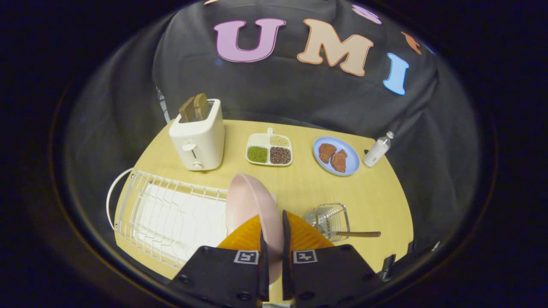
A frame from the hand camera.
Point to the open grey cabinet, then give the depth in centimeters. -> No open grey cabinet in view, so I can't say.
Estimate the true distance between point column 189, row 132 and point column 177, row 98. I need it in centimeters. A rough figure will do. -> That's roughly 55 cm.
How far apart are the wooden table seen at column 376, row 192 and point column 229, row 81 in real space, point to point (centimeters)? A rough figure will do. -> Roughly 85 cm in a straight line.
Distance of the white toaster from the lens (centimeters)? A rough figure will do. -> About 30 cm.
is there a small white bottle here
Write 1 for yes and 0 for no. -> 1
